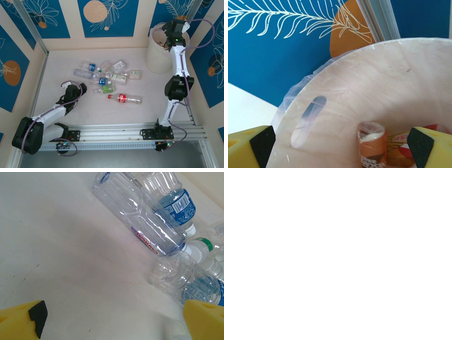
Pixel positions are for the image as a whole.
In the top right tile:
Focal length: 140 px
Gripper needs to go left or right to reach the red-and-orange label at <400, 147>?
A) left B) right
B)
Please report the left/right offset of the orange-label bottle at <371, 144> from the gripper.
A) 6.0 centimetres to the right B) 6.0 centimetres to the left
A)
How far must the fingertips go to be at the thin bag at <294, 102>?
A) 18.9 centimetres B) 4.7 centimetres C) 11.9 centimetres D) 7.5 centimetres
C)
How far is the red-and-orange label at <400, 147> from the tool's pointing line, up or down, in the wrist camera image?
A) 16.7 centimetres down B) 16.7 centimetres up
A)
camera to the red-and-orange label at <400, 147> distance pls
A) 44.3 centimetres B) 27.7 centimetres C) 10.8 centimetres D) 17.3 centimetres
B)
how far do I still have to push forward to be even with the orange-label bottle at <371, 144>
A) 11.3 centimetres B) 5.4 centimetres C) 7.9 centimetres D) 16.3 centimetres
A)
